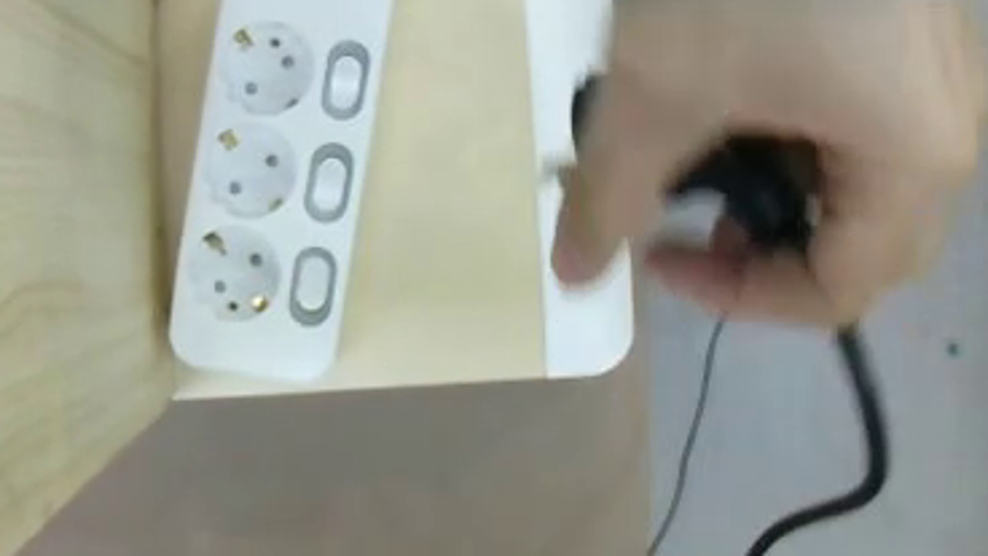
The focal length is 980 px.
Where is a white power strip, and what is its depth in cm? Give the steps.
Pixel: (307, 12)
Edges: (196, 145), (366, 172)
Size in pixels = sqrt((366 - 196)**2 + (172 - 145)**2) = 172 px
Actual size ~ 6.9 cm
Distance = focal length * actual size / size in pixels = 980 * 6.9 / 172 = 39.3 cm
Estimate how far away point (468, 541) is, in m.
0.49
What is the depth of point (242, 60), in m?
0.38
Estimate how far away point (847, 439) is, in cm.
142.6
